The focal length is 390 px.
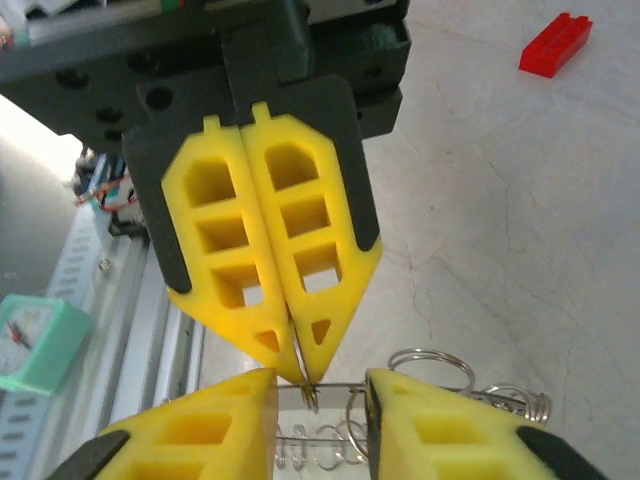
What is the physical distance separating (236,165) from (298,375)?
0.051 m

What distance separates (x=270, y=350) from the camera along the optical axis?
0.301ft

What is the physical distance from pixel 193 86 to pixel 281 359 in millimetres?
68

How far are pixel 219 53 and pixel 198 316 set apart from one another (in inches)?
2.41

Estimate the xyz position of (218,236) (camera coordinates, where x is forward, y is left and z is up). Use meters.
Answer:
(0.092, 0.023, 0.001)

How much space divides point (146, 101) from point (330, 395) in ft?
0.649

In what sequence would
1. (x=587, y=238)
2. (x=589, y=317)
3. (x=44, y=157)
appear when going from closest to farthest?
(x=589, y=317) → (x=587, y=238) → (x=44, y=157)

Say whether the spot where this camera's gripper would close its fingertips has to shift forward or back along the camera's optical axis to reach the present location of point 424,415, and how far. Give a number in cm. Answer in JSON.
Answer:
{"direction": "back", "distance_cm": 2.3}

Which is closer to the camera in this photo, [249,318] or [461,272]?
[249,318]

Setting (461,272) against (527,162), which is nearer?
(461,272)

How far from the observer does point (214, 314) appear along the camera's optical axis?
0.295 ft

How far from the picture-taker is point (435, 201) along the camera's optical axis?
30.2cm

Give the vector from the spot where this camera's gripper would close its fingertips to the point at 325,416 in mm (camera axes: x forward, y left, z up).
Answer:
(139, -4, -69)

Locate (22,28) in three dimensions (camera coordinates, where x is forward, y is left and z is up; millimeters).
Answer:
(90, 67, 49)

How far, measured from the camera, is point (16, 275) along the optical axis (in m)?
0.352

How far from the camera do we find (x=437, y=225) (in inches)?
11.40

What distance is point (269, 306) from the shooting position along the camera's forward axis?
0.295 ft

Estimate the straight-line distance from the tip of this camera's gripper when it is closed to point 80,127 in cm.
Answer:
9.2

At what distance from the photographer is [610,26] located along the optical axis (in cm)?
37.4

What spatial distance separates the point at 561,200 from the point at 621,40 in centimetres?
20.3

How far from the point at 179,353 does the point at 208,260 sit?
218mm

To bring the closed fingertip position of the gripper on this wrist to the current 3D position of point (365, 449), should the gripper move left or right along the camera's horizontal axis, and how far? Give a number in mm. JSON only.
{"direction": "right", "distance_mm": 26}

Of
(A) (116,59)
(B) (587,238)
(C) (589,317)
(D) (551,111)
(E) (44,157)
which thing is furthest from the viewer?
(E) (44,157)

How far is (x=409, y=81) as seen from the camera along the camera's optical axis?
39.0 cm

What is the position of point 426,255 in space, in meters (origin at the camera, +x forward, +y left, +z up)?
(0.277, -0.078, -0.010)

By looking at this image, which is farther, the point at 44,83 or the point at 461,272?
the point at 461,272

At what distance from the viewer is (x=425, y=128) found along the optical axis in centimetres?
34.8
